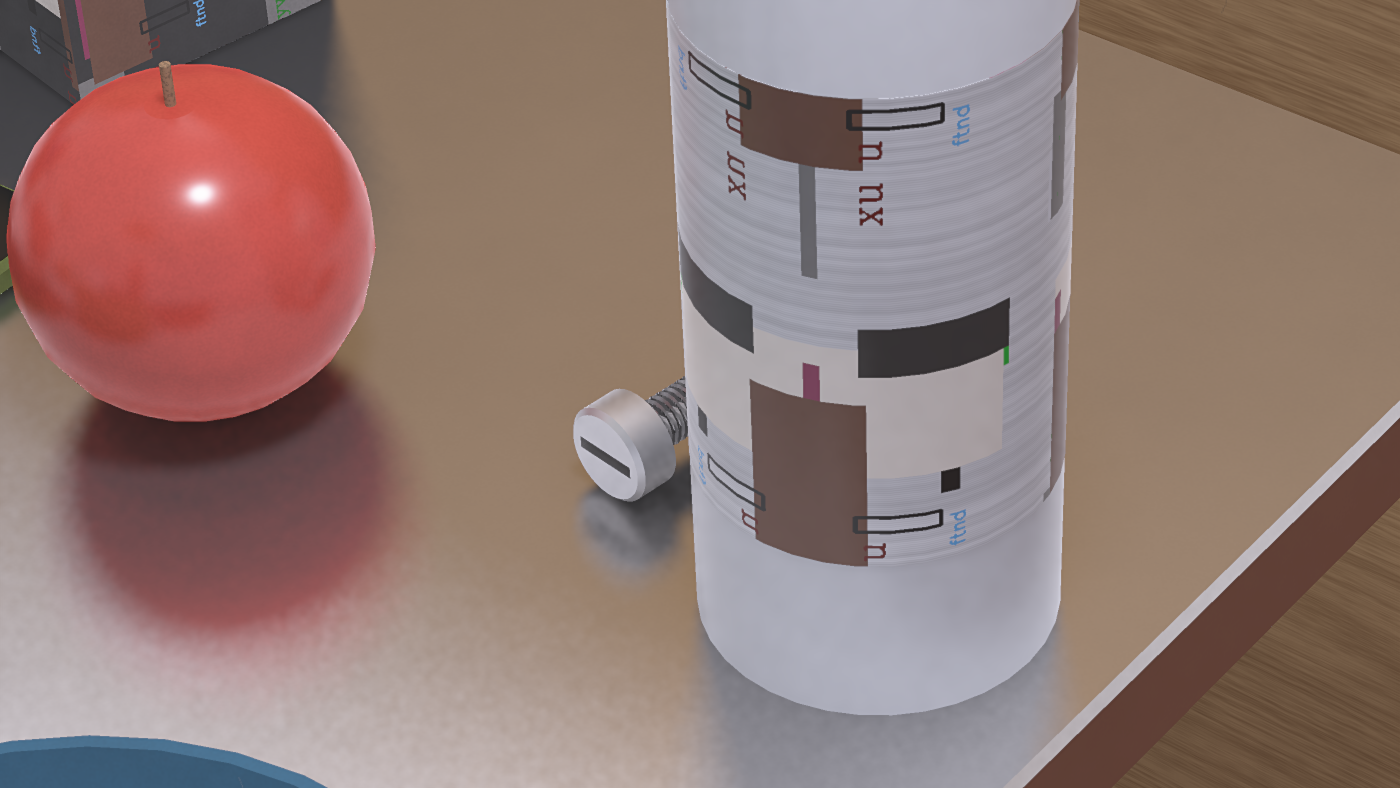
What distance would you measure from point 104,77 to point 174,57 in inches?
0.82

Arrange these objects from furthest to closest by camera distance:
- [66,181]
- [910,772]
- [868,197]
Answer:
[66,181], [910,772], [868,197]

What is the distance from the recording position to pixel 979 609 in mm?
738

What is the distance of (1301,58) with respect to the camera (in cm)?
100.9

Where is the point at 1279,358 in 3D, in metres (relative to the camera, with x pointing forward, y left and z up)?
(0.833, -0.130, 0.008)

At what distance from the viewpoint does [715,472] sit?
73.2 centimetres

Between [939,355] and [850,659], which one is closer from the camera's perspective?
[939,355]

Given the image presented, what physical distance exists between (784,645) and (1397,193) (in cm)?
22.4

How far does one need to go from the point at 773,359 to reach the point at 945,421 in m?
0.035

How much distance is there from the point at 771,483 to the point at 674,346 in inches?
5.15

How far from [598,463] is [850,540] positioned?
0.097 meters

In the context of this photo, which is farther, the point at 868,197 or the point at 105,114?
the point at 105,114

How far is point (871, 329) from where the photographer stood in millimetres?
687

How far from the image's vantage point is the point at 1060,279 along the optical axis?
0.708 metres

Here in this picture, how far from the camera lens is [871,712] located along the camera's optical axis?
748 millimetres

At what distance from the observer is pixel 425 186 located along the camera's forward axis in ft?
2.945

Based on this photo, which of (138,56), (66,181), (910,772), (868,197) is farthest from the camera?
(138,56)

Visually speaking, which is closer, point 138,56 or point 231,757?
point 231,757

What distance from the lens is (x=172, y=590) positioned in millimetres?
786

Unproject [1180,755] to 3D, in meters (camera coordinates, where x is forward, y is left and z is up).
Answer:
(1.196, -0.155, -0.116)

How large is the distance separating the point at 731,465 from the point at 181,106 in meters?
0.157

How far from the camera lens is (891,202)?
2.194 feet

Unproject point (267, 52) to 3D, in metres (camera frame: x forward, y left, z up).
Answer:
(0.946, 0.110, 0.087)
